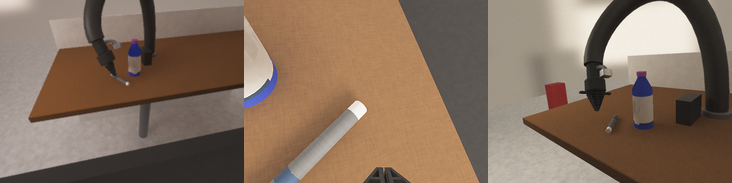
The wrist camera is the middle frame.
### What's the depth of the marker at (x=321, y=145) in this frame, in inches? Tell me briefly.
From the lens, the marker at (x=321, y=145) is about 5 inches away.

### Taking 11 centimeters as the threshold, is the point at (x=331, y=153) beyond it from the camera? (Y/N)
Y.

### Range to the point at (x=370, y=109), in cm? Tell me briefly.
The point at (x=370, y=109) sits 17 centimeters from the camera.

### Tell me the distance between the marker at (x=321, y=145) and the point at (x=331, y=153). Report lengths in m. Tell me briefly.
Between the marker at (x=321, y=145) and the point at (x=331, y=153), the distance is 0.02 meters.

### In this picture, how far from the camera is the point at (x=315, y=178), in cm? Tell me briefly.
The distance from the camera to the point at (x=315, y=178) is 14 centimeters.

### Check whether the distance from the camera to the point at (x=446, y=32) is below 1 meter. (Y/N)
Y.

